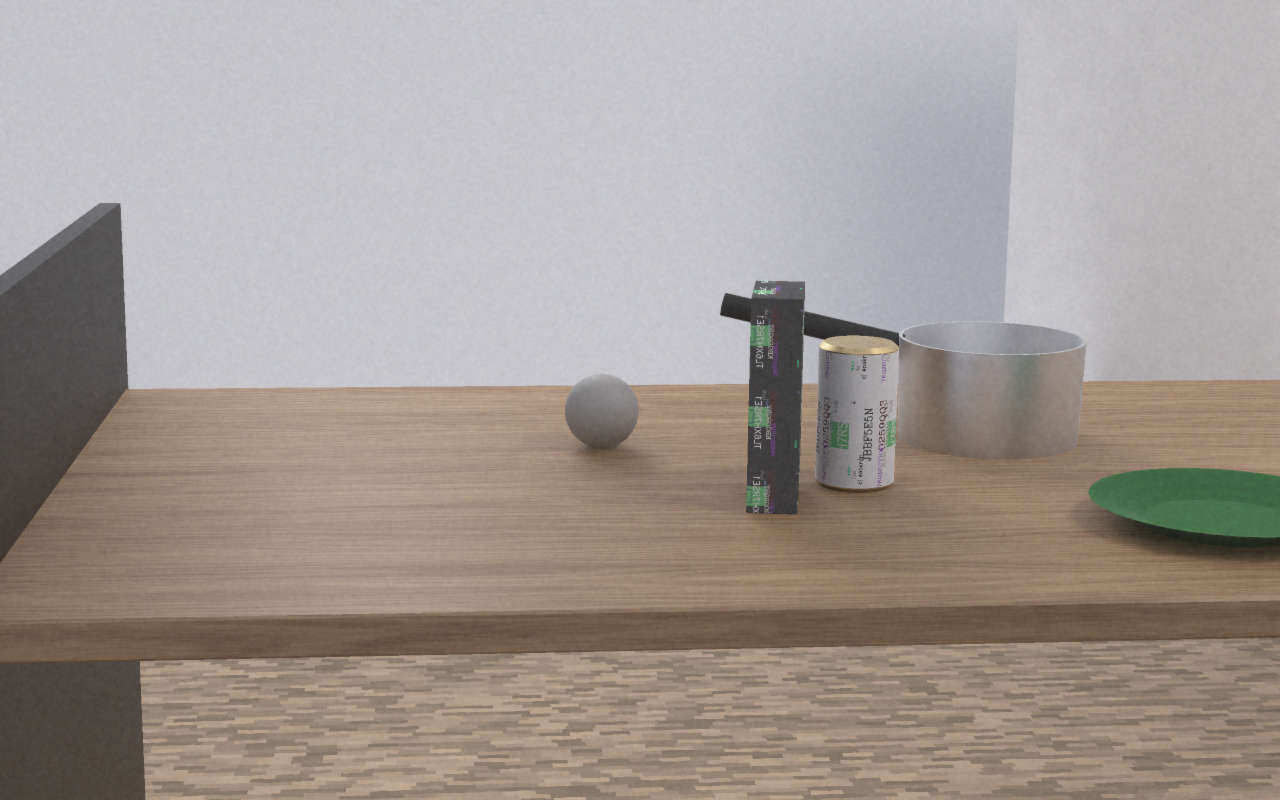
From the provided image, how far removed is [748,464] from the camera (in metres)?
1.62

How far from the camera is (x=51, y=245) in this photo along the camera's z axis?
1738 mm

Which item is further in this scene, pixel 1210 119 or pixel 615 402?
pixel 1210 119

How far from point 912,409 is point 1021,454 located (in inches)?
4.21

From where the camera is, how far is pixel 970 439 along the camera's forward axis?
1818 mm

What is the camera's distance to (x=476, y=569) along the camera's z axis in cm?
147.2

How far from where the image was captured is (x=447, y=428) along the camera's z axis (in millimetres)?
1911

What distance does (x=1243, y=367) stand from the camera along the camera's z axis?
580.3 cm

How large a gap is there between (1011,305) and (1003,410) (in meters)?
5.25

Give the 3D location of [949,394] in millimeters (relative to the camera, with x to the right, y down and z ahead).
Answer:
(275, -5, 1818)

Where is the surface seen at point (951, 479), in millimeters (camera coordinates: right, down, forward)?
(266, 68, 1745)

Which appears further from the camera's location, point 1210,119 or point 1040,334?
point 1210,119

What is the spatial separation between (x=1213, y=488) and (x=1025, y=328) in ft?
1.03

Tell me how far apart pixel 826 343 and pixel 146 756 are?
2.12 m

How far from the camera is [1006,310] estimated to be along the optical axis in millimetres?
6990

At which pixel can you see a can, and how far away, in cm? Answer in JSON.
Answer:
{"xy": [856, 413], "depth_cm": 167.8}

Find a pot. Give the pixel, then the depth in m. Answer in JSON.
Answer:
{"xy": [975, 385], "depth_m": 1.806}

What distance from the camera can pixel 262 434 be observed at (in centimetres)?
187.8

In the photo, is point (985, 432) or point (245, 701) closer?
point (985, 432)
